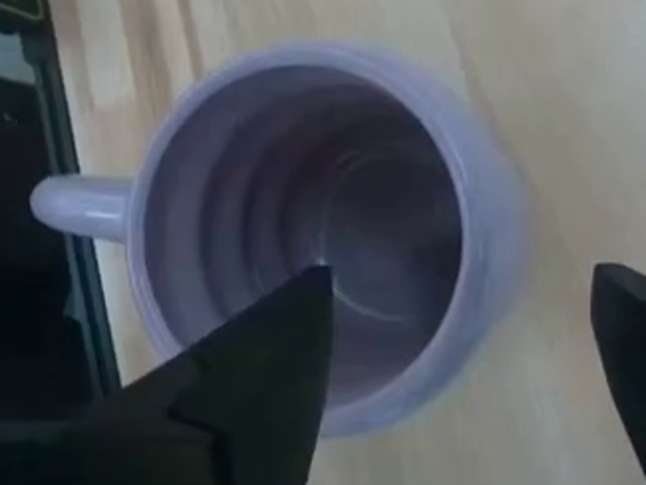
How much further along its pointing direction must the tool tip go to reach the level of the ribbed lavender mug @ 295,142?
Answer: 2.6 inches ahead.
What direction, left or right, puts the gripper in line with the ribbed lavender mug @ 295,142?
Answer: The answer is left.
